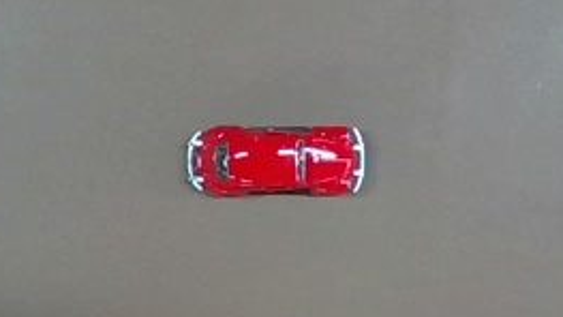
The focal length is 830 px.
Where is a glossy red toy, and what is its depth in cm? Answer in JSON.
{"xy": [234, 161], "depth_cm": 54.1}
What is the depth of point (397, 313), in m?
0.585
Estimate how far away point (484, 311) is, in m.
0.587
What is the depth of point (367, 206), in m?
0.575
